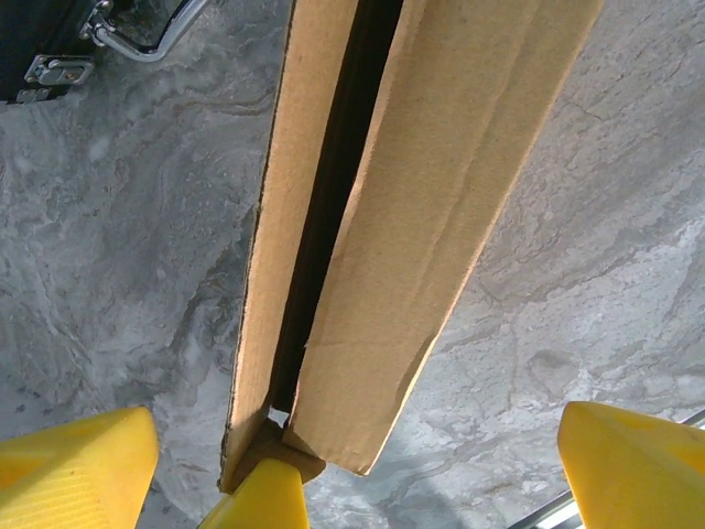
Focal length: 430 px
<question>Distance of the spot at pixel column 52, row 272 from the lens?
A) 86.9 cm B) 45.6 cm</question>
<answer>B</answer>
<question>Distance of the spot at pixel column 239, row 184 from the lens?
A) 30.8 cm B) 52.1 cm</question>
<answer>A</answer>
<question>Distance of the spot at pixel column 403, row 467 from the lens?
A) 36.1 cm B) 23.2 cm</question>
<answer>A</answer>
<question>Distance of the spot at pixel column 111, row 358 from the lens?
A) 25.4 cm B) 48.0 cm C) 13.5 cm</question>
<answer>B</answer>
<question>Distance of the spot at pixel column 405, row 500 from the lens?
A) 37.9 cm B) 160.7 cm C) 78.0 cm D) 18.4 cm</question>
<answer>A</answer>
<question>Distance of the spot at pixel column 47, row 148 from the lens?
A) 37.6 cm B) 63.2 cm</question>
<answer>A</answer>
